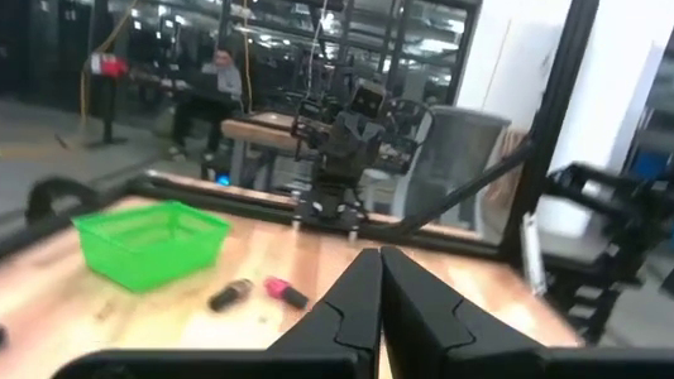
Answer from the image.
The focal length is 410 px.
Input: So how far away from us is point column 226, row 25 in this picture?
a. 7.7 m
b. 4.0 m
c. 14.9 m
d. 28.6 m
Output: b
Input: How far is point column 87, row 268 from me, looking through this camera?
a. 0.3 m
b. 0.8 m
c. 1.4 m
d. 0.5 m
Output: d
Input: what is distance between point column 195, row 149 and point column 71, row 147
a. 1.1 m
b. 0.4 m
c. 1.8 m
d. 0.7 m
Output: a
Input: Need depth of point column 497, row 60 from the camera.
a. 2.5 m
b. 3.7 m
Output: b
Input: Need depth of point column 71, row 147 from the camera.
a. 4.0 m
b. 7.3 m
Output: a
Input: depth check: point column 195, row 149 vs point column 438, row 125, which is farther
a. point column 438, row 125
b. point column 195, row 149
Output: b
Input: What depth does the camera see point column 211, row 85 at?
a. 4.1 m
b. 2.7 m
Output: a
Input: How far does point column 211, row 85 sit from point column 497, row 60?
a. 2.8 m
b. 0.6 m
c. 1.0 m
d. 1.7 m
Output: a
